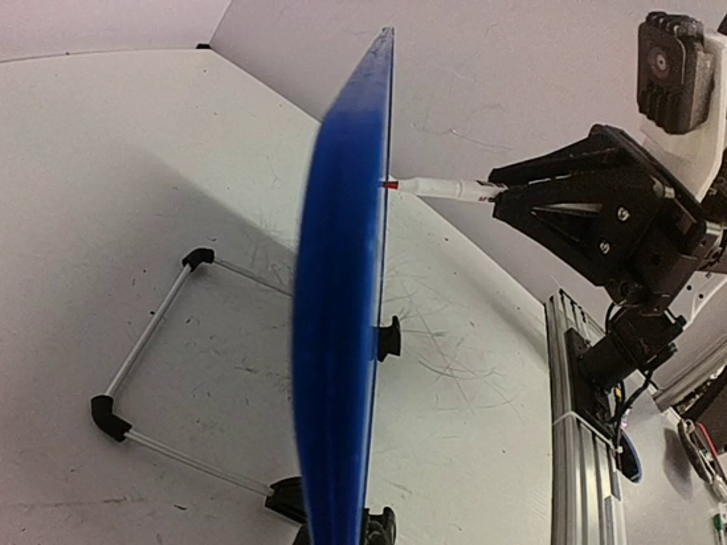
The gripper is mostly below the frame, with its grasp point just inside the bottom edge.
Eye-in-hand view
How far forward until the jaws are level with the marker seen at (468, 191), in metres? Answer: 0.137 metres.
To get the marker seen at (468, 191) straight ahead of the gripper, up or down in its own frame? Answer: Up.
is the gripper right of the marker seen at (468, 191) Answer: No.
